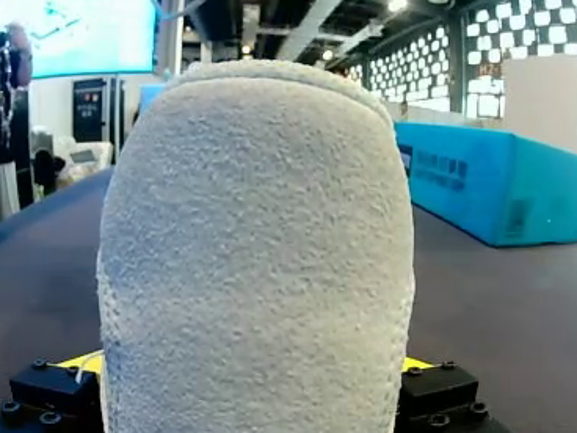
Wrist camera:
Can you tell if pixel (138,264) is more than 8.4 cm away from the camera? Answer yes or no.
no
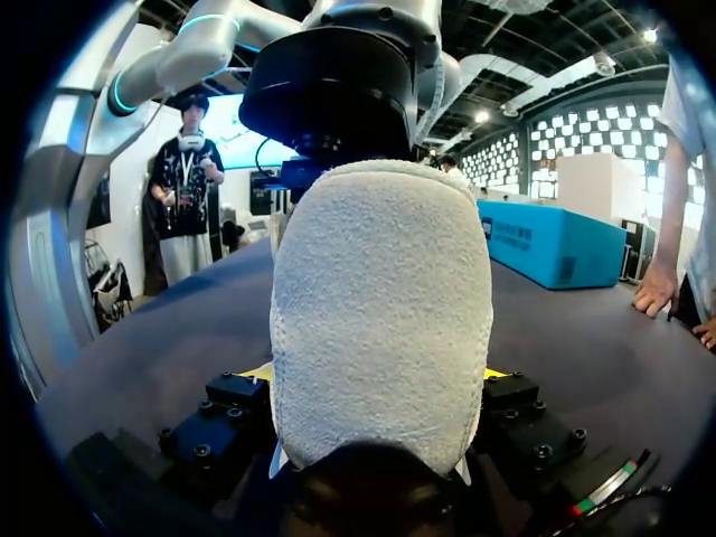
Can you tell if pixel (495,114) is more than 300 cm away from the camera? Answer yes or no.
yes
